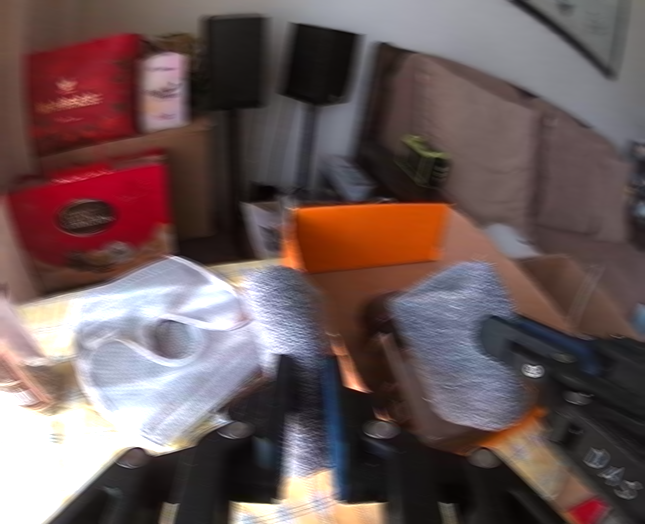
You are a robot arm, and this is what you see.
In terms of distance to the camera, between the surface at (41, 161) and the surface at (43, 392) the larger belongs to the surface at (41, 161).
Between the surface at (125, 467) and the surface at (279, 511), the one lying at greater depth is the surface at (279, 511).
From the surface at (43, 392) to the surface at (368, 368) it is 31.9 cm.
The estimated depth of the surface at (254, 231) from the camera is 69.3 cm.
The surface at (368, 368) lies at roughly 32.5 cm from the camera.
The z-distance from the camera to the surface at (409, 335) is 17.5 cm.
